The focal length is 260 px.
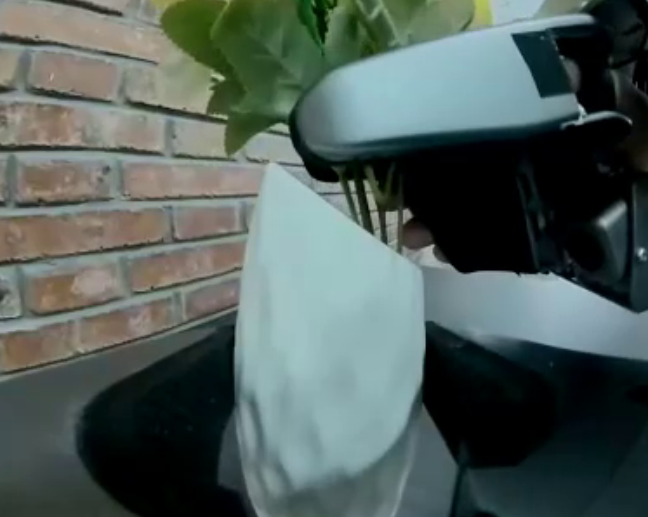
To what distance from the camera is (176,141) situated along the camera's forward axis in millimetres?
302

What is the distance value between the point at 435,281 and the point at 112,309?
560 millimetres

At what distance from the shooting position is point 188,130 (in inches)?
12.26

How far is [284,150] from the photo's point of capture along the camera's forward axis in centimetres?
46.1

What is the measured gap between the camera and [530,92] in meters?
0.040

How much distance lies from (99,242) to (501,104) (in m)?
0.367

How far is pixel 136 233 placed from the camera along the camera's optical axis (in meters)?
0.289

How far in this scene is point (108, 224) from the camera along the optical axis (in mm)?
260

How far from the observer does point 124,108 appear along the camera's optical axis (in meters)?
0.237

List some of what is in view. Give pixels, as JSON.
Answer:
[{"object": "white tapered vase", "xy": [329, 373]}]

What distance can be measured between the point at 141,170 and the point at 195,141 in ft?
0.288

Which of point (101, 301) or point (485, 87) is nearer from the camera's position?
point (485, 87)

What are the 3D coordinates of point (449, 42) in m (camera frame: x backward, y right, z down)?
(-0.042, 0.028, -0.047)

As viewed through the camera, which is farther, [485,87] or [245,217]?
[245,217]

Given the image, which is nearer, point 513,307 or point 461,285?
point 513,307

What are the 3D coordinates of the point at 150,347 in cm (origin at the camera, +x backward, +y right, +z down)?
(-30.6, -22.0, 12.3)

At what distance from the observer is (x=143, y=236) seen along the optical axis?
0.974 feet

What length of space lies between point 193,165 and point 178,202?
56 mm
